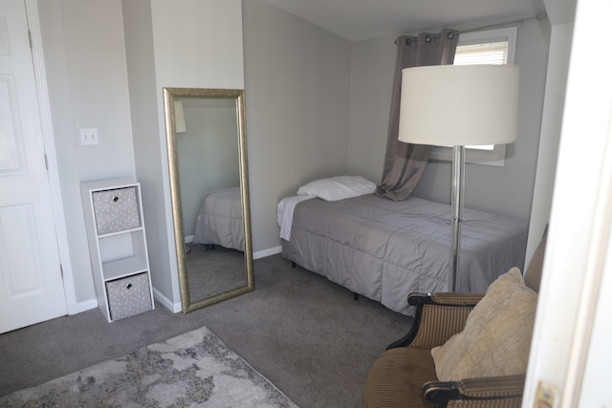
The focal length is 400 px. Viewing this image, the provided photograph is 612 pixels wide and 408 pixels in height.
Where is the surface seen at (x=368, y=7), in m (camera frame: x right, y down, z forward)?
(0.53, -1.66, 3.36)

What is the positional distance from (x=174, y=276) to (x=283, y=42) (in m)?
2.38

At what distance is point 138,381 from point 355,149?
10.4ft

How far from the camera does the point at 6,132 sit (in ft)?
8.43

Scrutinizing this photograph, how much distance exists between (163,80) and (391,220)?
6.36 feet

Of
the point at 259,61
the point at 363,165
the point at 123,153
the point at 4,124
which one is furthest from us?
the point at 363,165

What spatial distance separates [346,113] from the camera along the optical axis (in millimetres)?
4477

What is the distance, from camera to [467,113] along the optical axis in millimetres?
1674

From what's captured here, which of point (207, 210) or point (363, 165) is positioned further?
point (363, 165)

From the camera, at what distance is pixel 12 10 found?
98.0 inches

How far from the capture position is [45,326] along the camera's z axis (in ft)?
9.30

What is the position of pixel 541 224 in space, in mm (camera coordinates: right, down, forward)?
(1110, 95, 1876)

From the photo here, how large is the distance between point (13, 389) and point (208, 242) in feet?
4.93

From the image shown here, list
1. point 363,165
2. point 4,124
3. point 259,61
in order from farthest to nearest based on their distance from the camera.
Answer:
1. point 363,165
2. point 259,61
3. point 4,124

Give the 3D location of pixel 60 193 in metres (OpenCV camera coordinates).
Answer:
(-1.75, -0.07, 2.83)

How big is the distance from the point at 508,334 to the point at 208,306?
7.68ft

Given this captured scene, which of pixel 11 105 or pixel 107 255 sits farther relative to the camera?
pixel 107 255

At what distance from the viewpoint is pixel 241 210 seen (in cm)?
330

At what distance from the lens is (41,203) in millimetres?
2766

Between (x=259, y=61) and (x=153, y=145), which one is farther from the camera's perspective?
(x=259, y=61)

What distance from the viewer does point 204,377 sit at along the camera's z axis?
226 cm

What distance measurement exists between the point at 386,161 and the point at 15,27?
310 centimetres

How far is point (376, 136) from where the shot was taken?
424 centimetres
